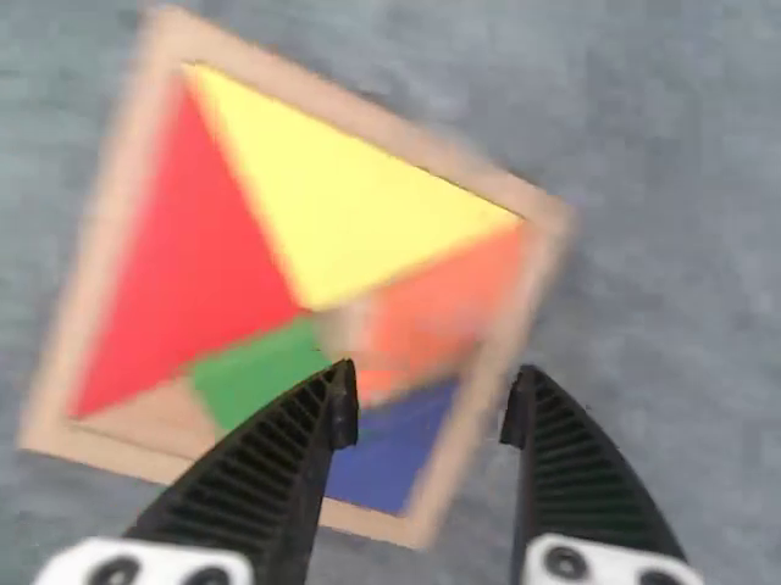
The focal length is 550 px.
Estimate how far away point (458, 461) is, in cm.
18.6
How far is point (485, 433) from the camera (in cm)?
18.7
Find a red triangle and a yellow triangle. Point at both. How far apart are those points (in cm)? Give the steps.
Red triangle: pixel (201, 285), depth ≈ 15.5 cm
Yellow triangle: pixel (350, 213), depth ≈ 16.0 cm
Gap across the image ≈ 4.6 cm
Depth gap = 16.0 - 15.5 = 0.5 cm
Total distance = √(gap across the image² + depth gap²) = √(4.6² + 0.5²) = 4.6 cm
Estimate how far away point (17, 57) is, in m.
0.135
